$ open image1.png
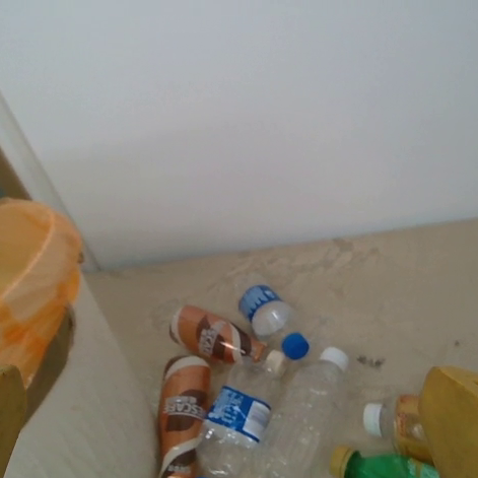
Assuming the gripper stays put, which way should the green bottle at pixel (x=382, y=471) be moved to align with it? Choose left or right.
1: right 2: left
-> 2
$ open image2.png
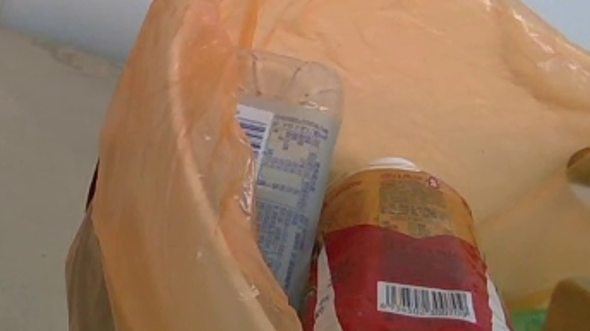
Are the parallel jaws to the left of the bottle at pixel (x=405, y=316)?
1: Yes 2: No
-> 1
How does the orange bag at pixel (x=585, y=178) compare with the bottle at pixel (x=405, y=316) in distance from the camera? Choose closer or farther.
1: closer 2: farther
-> 2
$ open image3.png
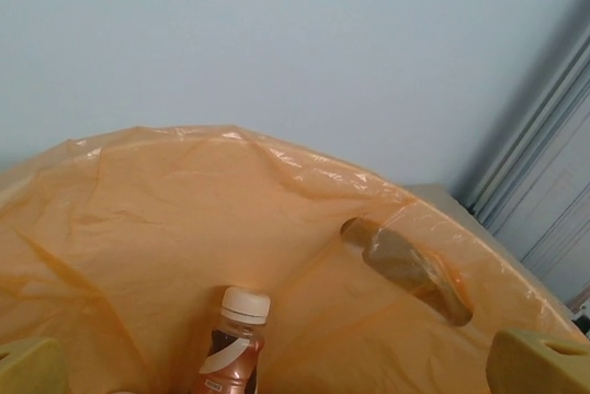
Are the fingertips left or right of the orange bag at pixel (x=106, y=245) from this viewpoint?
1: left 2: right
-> 2
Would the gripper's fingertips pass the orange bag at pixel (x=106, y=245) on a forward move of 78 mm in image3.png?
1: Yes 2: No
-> 2
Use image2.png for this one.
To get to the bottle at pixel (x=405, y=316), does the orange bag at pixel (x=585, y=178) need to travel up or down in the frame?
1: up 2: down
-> 2
